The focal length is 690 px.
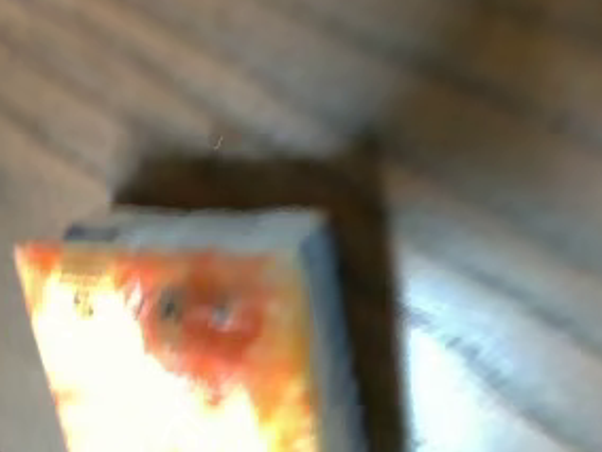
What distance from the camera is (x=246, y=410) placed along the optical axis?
11.0cm

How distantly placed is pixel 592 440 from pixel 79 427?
91 mm

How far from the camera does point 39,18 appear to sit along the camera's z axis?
0.448 ft

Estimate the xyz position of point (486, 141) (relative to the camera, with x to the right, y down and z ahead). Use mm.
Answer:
(29, -13, 108)

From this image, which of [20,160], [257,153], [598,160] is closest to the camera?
[598,160]

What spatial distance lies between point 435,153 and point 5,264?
0.11 meters

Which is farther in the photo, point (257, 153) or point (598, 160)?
point (257, 153)

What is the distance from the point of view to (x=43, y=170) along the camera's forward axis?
0.15 meters

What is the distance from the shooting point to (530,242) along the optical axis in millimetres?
110

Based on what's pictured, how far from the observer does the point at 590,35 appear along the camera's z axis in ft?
0.32

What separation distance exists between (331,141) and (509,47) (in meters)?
0.03

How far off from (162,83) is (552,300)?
0.260ft

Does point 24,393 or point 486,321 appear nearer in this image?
point 486,321

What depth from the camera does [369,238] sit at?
0.399ft

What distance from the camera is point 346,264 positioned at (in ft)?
0.41

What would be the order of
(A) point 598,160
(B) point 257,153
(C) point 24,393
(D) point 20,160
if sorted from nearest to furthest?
(A) point 598,160 → (B) point 257,153 → (D) point 20,160 → (C) point 24,393

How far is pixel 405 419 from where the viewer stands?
130mm

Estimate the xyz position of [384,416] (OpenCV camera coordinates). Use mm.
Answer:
(16, 37, 131)

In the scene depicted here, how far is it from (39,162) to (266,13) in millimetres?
63

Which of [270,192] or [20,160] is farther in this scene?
[20,160]

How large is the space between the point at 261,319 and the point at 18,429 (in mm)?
109

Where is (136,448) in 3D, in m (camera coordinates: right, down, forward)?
(-0.029, 0.040, 0.121)

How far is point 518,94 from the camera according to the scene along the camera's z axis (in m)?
0.10
